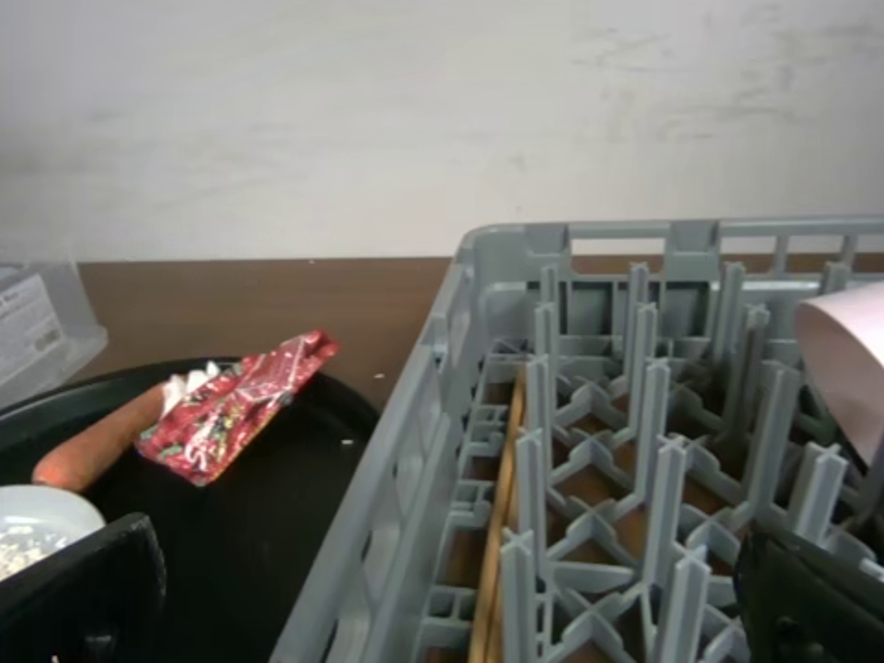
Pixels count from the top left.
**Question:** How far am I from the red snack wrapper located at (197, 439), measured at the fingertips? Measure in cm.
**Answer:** 31.2 centimeters

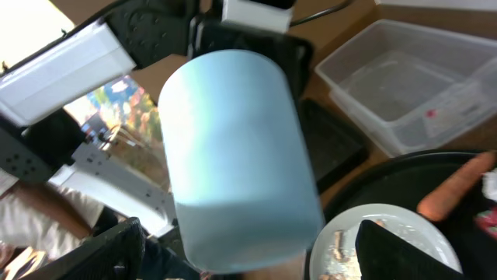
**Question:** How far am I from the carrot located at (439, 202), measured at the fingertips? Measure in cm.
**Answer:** 35.5 centimeters

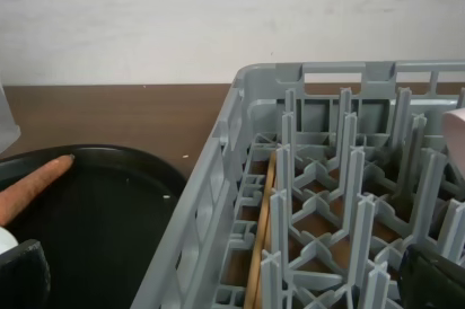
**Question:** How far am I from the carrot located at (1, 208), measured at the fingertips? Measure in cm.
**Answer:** 34.2 centimeters

